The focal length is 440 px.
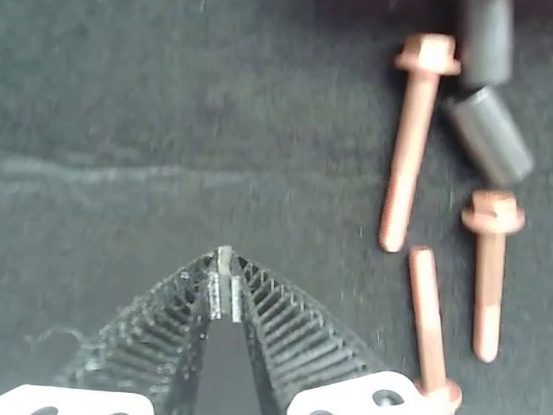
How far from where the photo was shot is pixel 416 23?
13.4cm

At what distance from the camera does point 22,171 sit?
0.14 m

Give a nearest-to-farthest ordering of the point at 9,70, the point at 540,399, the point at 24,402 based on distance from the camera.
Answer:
the point at 24,402 → the point at 9,70 → the point at 540,399

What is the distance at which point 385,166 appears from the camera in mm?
146

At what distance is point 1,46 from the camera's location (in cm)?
12.5

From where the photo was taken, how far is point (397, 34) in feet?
0.44

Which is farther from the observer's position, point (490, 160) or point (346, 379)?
point (490, 160)

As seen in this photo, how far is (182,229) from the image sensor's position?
145mm

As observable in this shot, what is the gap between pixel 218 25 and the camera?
0.13 meters

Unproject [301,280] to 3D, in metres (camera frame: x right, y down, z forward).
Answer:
(0.009, 0.026, 0.156)

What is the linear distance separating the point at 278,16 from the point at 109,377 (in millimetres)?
105

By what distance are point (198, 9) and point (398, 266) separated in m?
0.11

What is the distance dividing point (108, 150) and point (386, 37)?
0.304 ft

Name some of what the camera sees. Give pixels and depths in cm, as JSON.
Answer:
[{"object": "bolts", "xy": [411, 151], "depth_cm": 14.1}]

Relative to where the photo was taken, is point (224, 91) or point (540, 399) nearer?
point (224, 91)

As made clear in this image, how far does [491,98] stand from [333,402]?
108 millimetres

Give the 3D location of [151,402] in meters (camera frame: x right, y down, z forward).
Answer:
(-0.022, 0.034, 0.076)

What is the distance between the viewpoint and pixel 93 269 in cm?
14.6
